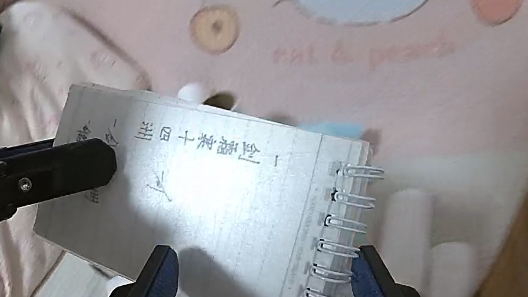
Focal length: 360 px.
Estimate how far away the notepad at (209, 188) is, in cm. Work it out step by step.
Physical span ~ 7.0 cm
Edges: (181, 290), (231, 111)
Span in the image = sqrt((231 - 181)**2 + (290 - 111)**2) = 186 px
Distance from the camera = focal length * physical span / span in the image = 360 * 7.0 / 186 = 13.5 cm
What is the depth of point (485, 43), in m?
0.32
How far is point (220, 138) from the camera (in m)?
0.13
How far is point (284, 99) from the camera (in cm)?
45.2
